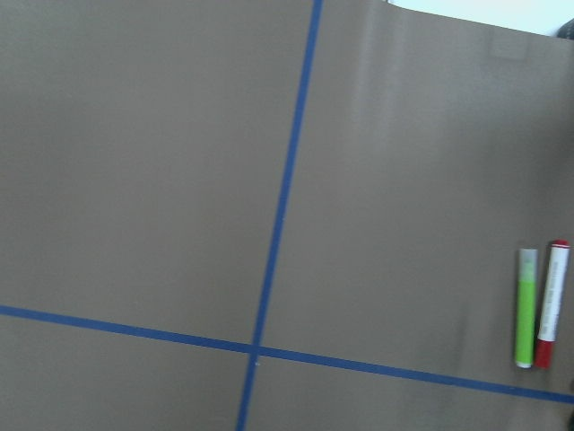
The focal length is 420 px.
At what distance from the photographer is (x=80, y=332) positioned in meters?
0.46

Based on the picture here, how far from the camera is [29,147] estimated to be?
456 mm

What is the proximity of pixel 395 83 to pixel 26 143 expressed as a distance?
41.3cm

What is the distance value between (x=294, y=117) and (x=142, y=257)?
0.23 m

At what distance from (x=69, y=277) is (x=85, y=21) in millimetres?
280

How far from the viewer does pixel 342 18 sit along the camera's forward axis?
45.9 centimetres

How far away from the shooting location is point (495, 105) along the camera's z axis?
0.47 meters

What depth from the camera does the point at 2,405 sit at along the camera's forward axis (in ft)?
1.52

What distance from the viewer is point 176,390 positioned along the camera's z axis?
46.7cm

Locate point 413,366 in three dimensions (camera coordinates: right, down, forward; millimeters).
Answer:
(144, 170, 473)

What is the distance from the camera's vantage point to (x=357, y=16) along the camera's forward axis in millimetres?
458

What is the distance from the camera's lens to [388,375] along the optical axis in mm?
473

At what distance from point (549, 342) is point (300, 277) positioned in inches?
11.45

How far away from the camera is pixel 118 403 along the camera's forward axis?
0.47 meters

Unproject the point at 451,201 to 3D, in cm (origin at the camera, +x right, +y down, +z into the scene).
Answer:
(18.5, -1.8, 47.0)

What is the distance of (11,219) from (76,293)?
0.354 ft

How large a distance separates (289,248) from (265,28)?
0.802 feet

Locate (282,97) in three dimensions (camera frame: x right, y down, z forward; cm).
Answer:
(-0.6, -13.3, 46.1)
